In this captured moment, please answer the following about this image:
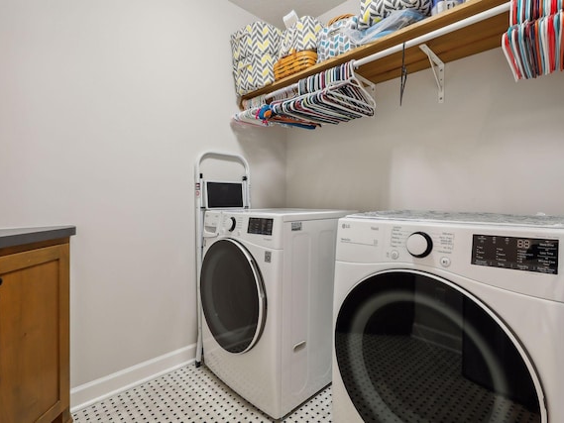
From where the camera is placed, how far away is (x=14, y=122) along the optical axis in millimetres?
1276

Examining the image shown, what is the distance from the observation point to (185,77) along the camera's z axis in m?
1.79

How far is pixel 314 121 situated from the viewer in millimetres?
1773

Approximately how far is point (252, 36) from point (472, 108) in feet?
4.39

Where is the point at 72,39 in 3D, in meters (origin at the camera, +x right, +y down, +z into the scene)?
(-0.98, -0.81, 1.41)

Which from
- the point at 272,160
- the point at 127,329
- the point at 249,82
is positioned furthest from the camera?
the point at 272,160

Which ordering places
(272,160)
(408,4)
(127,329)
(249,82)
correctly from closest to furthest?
1. (408,4)
2. (127,329)
3. (249,82)
4. (272,160)

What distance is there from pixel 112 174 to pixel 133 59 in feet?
2.07

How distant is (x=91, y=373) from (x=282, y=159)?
178 centimetres

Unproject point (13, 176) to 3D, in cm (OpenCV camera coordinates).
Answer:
(-113, -15, 128)

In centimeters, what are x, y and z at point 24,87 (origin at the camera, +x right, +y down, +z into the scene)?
(-110, -53, 129)

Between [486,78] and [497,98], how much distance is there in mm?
113

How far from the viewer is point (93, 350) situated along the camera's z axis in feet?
4.89

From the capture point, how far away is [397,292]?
35.0 inches

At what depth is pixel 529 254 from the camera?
0.68 metres

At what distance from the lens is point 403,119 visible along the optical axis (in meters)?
1.67

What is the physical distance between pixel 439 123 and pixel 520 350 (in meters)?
1.20

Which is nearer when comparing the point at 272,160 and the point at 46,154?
the point at 46,154

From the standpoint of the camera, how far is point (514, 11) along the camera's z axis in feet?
3.07

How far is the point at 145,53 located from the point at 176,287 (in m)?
1.34

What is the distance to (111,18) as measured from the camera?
1516mm

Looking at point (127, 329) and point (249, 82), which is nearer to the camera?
point (127, 329)
